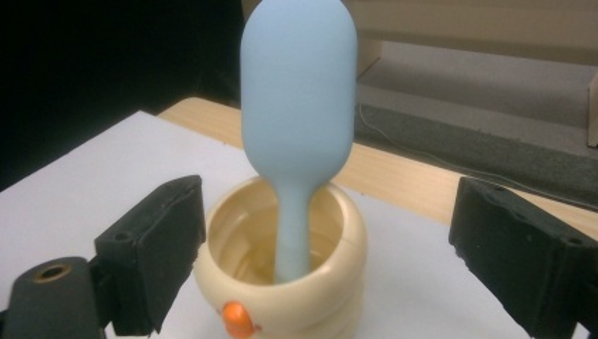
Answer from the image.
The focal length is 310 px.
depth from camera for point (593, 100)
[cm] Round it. 145
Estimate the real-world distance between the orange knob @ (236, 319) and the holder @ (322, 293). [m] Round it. 0.04
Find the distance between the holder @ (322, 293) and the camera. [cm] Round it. 15
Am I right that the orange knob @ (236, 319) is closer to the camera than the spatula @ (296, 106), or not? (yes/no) yes
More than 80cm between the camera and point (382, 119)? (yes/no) yes
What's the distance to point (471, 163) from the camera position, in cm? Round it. 126
